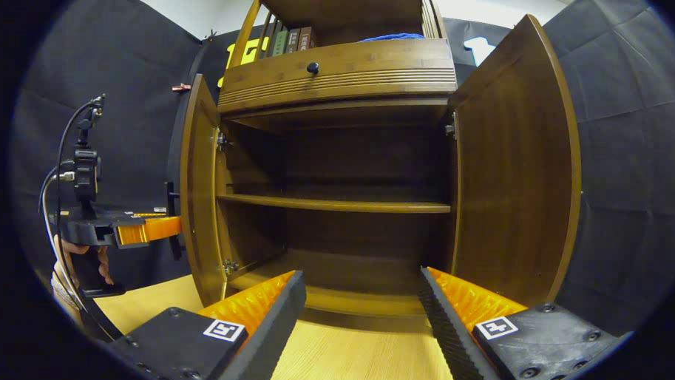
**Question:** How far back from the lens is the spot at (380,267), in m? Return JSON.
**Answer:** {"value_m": 0.762}

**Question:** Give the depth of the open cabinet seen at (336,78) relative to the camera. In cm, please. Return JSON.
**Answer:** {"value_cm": 40.0}

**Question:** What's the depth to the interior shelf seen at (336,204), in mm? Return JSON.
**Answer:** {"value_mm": 462}

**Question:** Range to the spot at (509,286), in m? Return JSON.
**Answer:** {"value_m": 0.184}

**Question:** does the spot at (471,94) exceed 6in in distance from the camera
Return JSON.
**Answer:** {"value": true}

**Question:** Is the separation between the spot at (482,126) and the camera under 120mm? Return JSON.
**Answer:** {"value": false}

